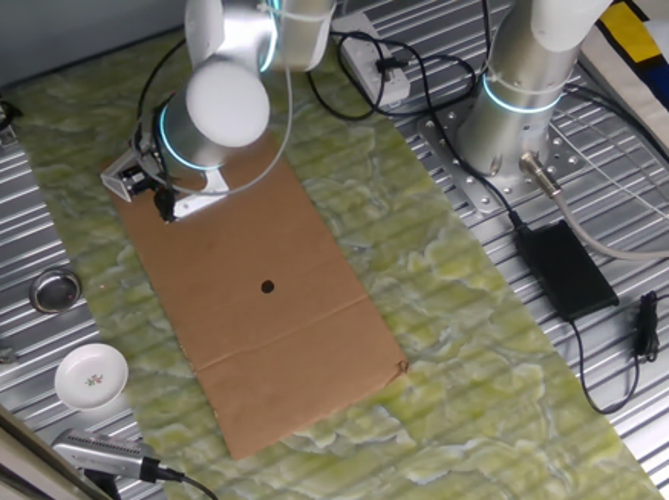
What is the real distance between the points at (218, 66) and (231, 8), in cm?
10.9
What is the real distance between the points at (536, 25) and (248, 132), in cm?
43.8
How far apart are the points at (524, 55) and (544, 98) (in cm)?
9.5
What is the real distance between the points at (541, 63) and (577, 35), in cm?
6.0
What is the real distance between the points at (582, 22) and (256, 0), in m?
0.434
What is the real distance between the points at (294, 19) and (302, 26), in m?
0.015
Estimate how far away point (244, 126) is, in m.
0.765
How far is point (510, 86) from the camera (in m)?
1.061
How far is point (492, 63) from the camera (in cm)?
107.6
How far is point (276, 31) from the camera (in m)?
0.852
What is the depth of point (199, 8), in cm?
81.6
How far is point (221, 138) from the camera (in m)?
0.784
